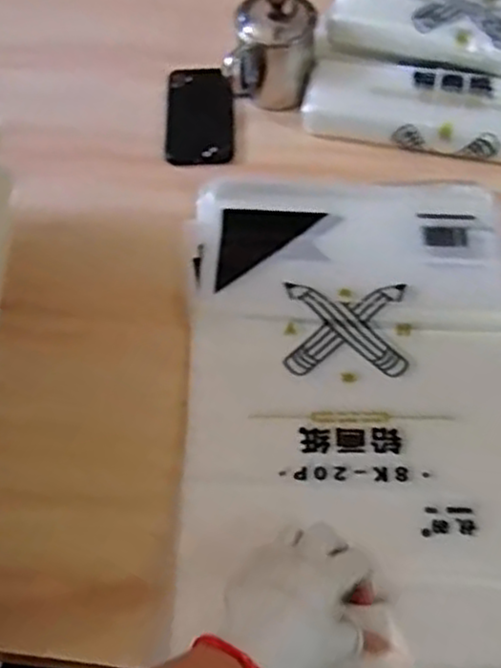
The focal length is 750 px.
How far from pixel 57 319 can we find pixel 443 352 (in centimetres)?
34.3

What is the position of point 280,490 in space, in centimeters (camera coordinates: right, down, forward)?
(2.4, 12.7, 59.5)

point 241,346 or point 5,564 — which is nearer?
point 5,564

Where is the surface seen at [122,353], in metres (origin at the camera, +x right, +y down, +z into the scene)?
(-0.113, 0.018, 0.665)

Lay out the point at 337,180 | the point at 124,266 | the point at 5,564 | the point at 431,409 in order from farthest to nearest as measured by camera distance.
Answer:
the point at 337,180
the point at 124,266
the point at 431,409
the point at 5,564

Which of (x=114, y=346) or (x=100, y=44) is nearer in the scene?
(x=114, y=346)

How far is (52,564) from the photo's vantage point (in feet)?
1.872

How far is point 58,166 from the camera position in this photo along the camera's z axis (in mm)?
736

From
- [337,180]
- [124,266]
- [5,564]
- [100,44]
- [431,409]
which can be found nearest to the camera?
[5,564]

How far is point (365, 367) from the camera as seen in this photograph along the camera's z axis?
2.157 ft

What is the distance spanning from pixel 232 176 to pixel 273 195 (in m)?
0.051

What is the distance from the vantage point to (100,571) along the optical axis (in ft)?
1.862

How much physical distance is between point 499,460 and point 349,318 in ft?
0.597

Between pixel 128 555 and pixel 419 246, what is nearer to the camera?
pixel 128 555

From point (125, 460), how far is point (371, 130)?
436mm

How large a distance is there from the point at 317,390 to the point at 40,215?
0.301 meters

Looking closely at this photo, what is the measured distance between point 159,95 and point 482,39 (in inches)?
14.02

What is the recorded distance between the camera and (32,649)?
541 mm

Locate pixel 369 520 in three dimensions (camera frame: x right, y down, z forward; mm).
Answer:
(95, 148, 581)

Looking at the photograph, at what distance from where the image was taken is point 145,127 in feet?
2.715

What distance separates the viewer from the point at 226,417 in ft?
2.083

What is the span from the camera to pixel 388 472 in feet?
1.982

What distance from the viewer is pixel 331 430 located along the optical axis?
0.626 m
